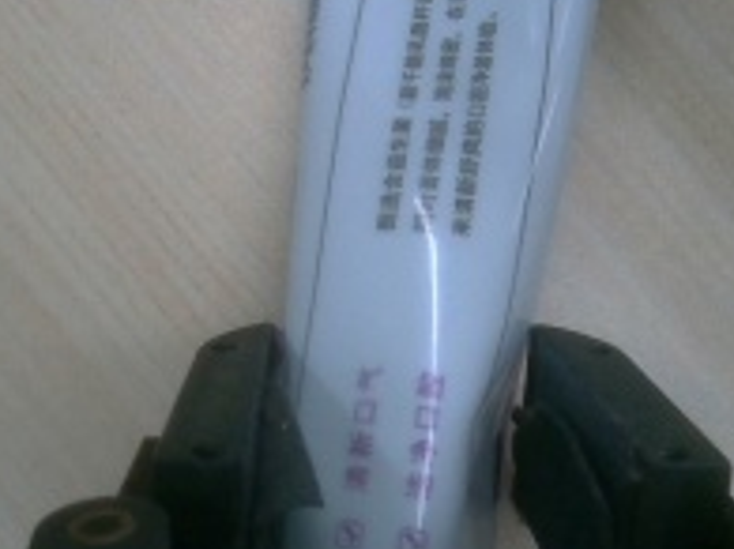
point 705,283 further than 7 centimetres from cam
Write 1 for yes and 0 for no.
1
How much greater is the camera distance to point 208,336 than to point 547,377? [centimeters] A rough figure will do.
3 centimetres.
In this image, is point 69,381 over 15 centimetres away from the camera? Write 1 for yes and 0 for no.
0
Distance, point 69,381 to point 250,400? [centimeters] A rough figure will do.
5 centimetres.
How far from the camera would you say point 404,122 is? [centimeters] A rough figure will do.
10 centimetres.
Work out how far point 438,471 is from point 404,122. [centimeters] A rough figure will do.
4 centimetres.
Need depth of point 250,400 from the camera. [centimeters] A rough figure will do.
8 centimetres.
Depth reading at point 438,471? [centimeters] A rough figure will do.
8 centimetres.
